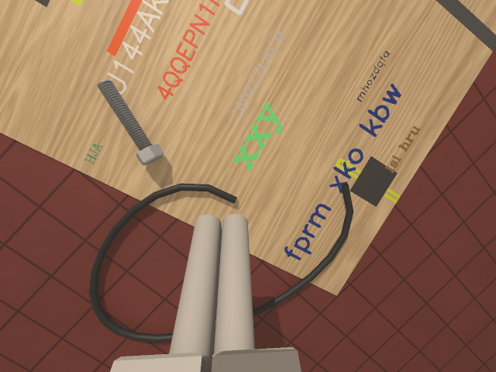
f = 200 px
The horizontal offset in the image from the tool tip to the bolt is 2.5 in left.
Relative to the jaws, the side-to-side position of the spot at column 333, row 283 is 3.7 in right.
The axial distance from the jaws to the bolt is 2.8 in.
